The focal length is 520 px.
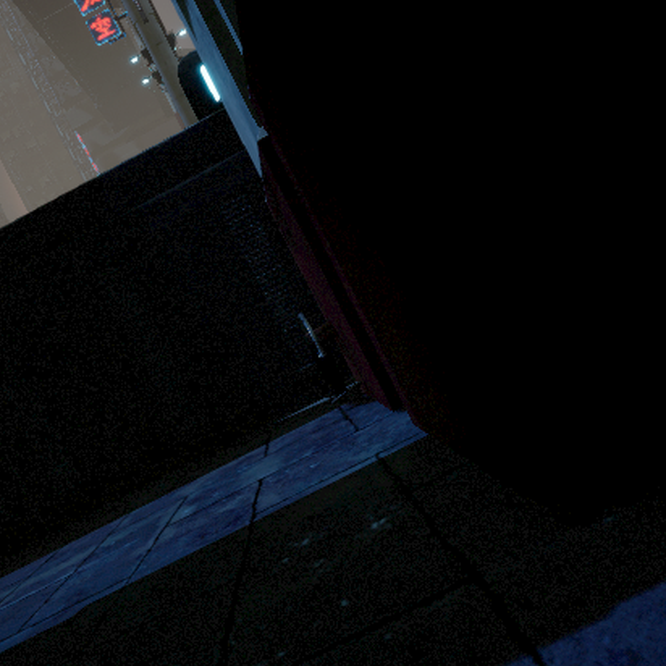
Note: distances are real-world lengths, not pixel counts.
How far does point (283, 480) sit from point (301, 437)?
0.64 meters

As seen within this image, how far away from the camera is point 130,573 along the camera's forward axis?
1.52 meters

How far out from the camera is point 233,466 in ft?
8.16

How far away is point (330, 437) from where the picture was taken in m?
2.09

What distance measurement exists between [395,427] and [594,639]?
48.0 inches

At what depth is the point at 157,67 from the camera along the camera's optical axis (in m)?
16.5

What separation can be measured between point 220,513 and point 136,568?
12.7 inches

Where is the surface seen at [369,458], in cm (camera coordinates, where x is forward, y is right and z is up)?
(155, 10, -38)

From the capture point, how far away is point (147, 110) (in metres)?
53.5

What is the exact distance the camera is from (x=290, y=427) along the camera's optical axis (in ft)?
9.29

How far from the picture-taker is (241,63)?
6.36ft

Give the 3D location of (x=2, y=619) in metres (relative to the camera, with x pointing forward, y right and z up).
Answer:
(1.67, -1.20, -1.04)

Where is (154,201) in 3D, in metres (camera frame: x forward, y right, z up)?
(3.28, -1.17, 0.84)

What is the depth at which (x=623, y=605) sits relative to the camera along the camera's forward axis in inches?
22.5

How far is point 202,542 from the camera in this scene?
4.87ft
